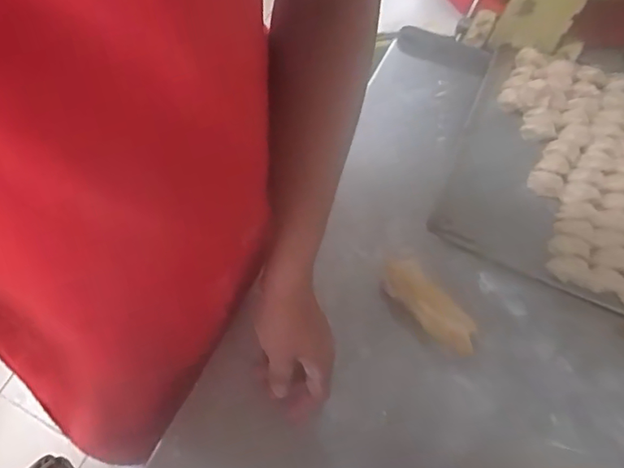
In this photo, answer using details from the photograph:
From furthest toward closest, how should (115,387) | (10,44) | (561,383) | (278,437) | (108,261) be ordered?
(561,383) > (278,437) > (115,387) > (108,261) > (10,44)

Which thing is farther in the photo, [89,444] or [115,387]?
[89,444]

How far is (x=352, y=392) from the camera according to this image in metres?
0.581

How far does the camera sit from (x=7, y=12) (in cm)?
16.6

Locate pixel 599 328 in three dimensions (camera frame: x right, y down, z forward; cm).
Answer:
(30.5, 10.6, 65.7)

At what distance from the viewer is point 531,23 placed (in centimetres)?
80.1

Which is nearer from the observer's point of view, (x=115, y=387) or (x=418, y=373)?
(x=115, y=387)

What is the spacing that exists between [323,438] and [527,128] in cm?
48.5

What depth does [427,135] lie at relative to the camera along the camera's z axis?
2.536 feet

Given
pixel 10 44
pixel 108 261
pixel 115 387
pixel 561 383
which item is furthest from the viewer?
pixel 561 383

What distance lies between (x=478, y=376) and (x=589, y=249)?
0.208m

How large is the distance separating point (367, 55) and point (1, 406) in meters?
1.288

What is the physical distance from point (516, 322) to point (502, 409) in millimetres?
102

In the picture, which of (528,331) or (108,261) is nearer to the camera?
(108,261)

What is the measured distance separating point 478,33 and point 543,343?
1.481ft

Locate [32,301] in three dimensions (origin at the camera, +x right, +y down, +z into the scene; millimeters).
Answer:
(-211, 51, 352)

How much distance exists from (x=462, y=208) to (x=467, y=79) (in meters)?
0.210

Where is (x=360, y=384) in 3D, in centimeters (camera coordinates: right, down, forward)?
(4.6, 16.4, 58.5)

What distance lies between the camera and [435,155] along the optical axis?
0.756m

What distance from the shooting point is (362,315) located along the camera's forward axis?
621 millimetres

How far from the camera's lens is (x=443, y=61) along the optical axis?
0.818 metres

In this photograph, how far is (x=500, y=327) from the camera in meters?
0.641

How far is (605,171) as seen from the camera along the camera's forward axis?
2.408 feet
